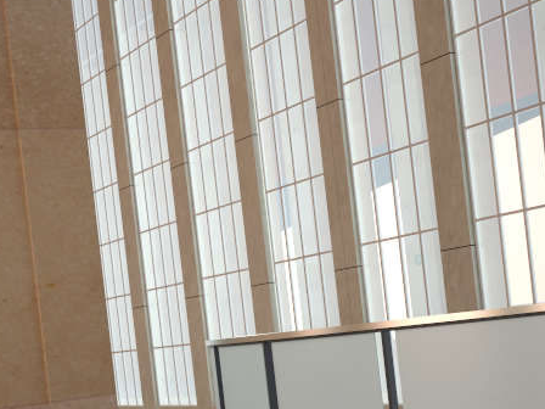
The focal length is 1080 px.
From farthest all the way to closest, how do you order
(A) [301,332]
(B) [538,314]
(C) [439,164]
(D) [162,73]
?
(D) [162,73]
(C) [439,164]
(A) [301,332]
(B) [538,314]

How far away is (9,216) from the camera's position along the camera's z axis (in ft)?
26.2

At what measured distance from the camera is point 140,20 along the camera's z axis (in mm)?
30601

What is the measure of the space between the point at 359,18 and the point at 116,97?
11032 millimetres

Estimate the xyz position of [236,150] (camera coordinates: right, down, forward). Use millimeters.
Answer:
(-877, -1288, 26423)

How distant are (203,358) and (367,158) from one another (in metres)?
8.32

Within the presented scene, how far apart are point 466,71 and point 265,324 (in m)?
8.29

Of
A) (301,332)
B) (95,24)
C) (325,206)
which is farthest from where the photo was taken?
(95,24)

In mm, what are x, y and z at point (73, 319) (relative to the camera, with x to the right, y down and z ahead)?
(-1511, 864, 8081)

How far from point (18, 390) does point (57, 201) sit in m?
1.47

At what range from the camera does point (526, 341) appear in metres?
11.4

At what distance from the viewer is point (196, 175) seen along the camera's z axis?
28359 mm

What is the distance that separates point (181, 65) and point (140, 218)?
4835 mm

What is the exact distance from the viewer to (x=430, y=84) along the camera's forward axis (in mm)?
20795

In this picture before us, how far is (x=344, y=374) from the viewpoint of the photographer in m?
13.1

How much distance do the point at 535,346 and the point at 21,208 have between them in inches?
231

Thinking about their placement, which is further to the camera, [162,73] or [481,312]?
[162,73]

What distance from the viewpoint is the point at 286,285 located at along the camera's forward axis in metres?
25.1

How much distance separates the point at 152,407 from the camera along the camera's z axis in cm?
3063

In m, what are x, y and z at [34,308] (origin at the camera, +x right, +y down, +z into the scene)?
(-1.78, 0.77, 7.95)

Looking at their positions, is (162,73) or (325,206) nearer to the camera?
(325,206)

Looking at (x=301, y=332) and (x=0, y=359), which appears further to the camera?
(x=301, y=332)

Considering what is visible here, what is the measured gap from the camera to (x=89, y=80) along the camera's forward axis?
3351 cm
